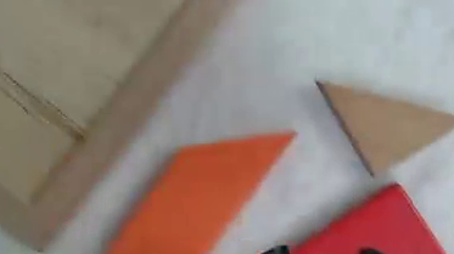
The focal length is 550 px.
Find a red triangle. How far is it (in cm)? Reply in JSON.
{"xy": [413, 243], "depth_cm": 18.3}
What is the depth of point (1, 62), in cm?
17.8
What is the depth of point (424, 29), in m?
0.188
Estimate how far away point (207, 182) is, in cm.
18.0
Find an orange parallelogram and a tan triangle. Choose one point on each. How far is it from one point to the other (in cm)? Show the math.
Orange parallelogram: pixel (196, 201), depth ≈ 18.1 cm
Tan triangle: pixel (388, 125), depth ≈ 18.3 cm
Gap in the image plane ≈ 6.8 cm
Depth gap = 18.3 - 18.1 = 0.2 cm
Total distance = √(gap in the image plane² + depth gap²) = √(6.8² + 0.2²) = 6.8 cm
